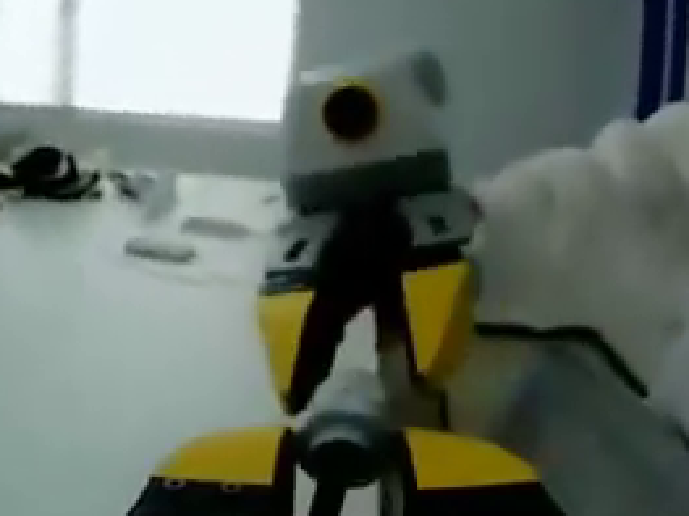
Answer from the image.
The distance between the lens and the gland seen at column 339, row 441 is 11 cm.
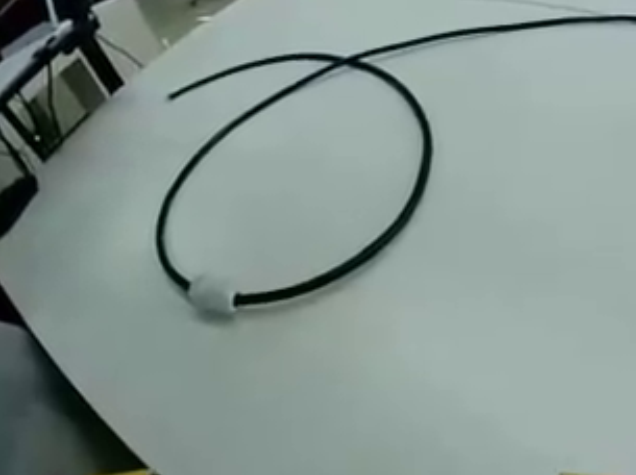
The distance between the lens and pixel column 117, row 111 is 57 cm.
